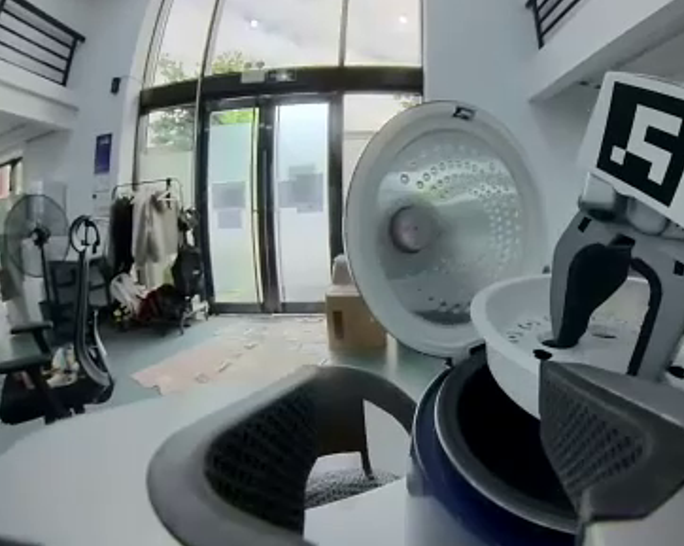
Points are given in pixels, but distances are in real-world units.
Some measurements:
The distance separating pixel x=352, y=74 and pixel x=356, y=361 is roughly 11.2 ft.
The camera is separated from pixel x=295, y=114 by 11.5 ft.
Pixel x=339, y=38 sits 10.6 ft from the camera.
